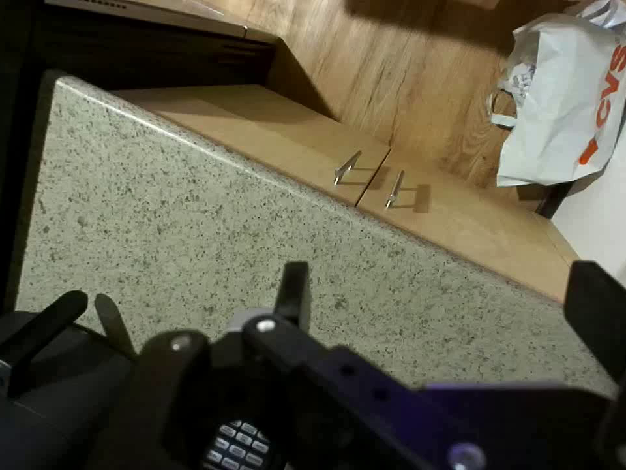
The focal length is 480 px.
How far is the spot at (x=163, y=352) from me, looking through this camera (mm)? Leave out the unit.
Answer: 106
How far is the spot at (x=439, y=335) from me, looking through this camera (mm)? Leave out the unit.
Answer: 594
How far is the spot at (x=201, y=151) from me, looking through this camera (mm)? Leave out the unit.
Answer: 585
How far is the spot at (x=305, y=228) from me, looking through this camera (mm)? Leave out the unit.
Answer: 586
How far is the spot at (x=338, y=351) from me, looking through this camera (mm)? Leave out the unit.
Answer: 97
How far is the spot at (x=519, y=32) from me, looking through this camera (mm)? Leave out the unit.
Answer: 964
